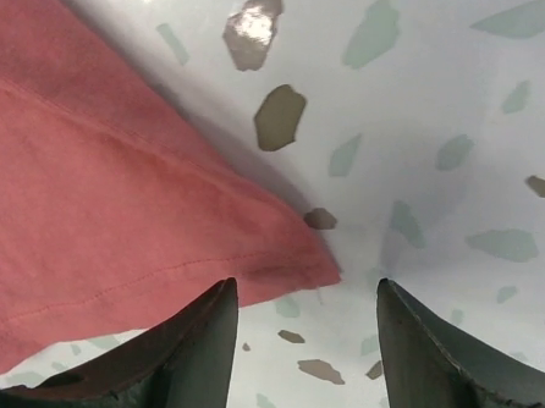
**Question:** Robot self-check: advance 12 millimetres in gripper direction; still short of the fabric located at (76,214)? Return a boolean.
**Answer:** True

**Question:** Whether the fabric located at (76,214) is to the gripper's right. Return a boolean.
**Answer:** False

